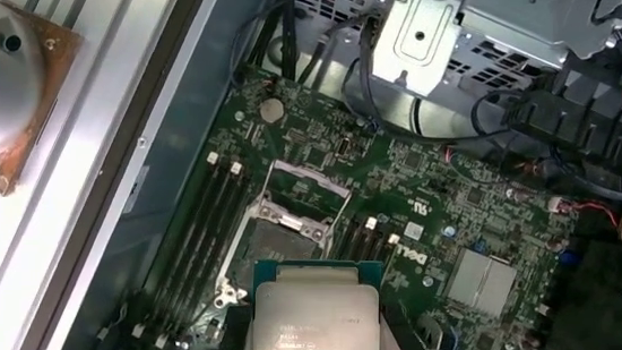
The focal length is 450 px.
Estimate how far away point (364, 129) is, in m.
0.372
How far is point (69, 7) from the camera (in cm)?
40.8
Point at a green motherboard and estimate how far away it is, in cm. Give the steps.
Position in the image: (475, 239)
Edge pixels: (188, 184), (532, 325)
Size in the image = sqrt((532 - 188)^2 + (325 - 184)^2) = 372 px
Real size ≈ 30.2 cm
Distance from the camera = focal length * real size / size in the image = 450 * 30.2 / 372 = 36.5 cm
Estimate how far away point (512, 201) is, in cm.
36.6
